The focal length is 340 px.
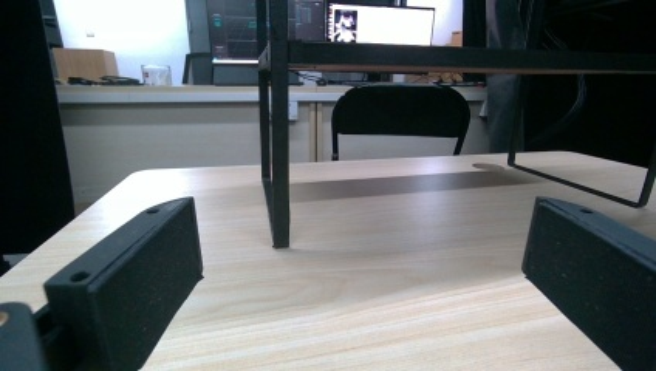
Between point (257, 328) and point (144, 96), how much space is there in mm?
1504

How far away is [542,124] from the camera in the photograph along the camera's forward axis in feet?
4.754

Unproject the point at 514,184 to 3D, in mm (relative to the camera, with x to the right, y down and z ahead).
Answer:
(265, -2, 477)

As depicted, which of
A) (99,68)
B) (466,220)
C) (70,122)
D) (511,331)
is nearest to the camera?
(511,331)

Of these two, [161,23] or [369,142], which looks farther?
[161,23]

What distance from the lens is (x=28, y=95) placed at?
3.242 feet

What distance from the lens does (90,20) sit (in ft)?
11.094

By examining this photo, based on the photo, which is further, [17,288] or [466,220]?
[466,220]

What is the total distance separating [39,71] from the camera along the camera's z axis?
3.242 ft

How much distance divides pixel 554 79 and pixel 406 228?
146.8 centimetres

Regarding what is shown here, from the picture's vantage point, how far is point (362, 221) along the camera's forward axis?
36.4 centimetres

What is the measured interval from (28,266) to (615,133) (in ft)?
5.732

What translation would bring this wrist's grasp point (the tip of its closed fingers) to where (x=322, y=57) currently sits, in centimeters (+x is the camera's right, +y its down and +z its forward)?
(-1.3, -8.7, 9.4)

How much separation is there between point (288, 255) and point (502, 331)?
0.548ft

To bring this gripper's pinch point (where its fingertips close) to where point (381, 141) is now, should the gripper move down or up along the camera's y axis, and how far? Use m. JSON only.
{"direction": "up", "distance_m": 0.213}

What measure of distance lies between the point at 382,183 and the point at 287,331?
333mm

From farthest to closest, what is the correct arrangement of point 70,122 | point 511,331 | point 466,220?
point 70,122 → point 466,220 → point 511,331

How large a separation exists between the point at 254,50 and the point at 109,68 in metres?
2.601

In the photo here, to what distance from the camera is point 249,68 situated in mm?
1885

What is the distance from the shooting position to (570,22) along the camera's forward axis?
1363 millimetres

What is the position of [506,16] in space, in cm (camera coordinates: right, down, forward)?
(74.3, -70.8, 138.9)

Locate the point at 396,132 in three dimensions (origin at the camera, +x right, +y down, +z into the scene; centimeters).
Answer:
(21.5, -16.9, 105.3)

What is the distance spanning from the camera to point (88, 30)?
339.9cm

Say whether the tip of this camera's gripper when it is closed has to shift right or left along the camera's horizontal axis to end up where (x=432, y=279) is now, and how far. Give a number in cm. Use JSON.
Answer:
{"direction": "right", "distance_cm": 6.8}

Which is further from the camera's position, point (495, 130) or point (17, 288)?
point (495, 130)

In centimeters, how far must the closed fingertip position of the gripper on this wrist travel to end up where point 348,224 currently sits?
24.7

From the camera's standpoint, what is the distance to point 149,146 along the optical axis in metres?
1.482
